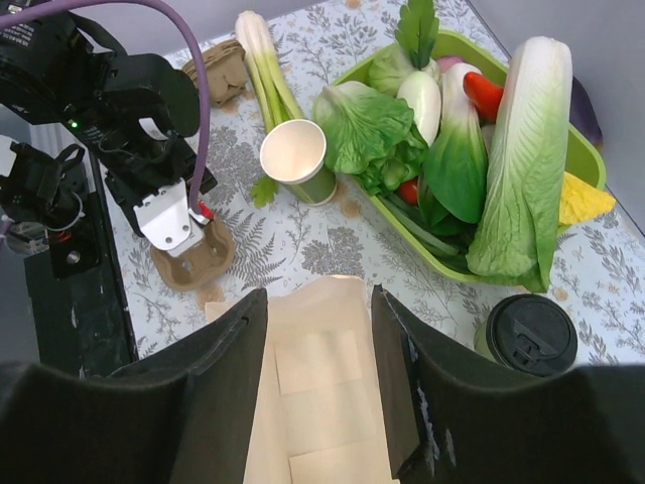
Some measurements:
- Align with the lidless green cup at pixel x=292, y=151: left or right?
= left
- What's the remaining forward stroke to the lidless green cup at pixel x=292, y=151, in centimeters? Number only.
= 34.2
